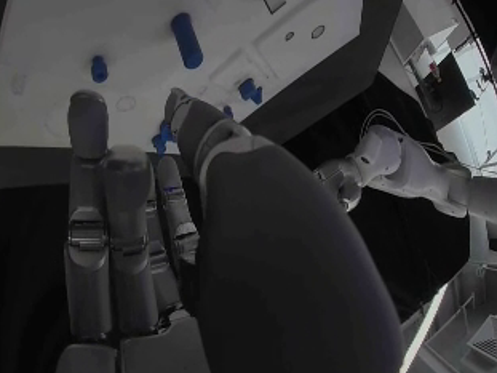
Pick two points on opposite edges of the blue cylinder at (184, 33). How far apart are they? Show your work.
Physical size ≈ 4.0 cm
Edges: (178, 14), (195, 67)
Size in pixels = √((195 - 178)² + (67 - 14)²) = 56 px
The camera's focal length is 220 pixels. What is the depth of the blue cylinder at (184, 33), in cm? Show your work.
Depth = focal length · physical size / size in pixels = 220 · 4.0 / 56 = 15.7 cm
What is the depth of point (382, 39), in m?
0.36
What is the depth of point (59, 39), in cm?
10.6
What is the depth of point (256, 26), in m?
0.21
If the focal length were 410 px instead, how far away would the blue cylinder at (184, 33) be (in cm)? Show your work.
Depth = focal length · physical size / size in pixels = 410 · 4.0 / 56 = 29.3 cm
